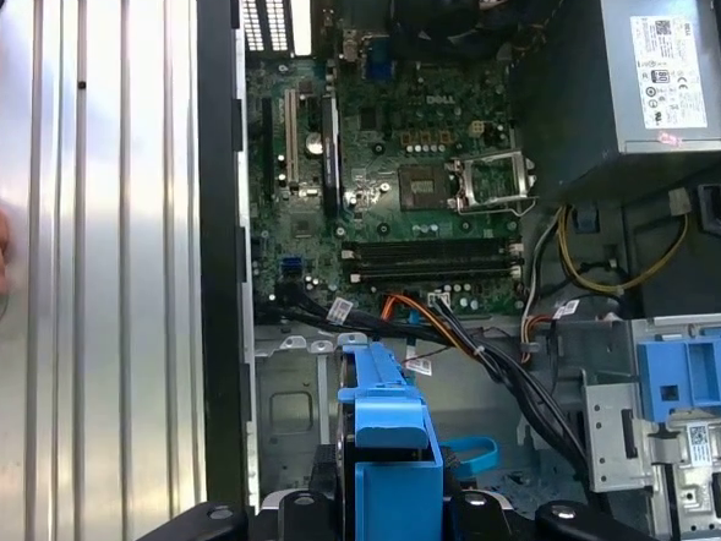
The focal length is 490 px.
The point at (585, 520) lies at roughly 109 millimetres from the camera.
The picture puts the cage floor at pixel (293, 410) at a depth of 422 millimetres.
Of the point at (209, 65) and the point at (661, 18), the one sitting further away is the point at (661, 18).
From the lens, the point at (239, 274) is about 267 millimetres away.
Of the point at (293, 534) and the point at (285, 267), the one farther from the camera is the point at (285, 267).
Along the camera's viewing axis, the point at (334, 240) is 430 millimetres out.
